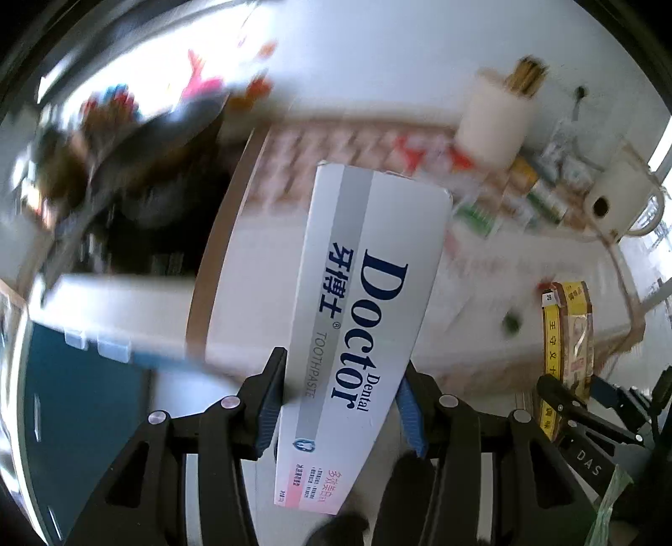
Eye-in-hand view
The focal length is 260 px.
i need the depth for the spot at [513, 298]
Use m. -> 0.326 m
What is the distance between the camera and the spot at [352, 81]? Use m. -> 0.463 m
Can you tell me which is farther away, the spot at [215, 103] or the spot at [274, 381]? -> the spot at [215, 103]
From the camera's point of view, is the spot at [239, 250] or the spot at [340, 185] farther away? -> the spot at [239, 250]
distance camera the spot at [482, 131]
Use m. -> 0.409 m
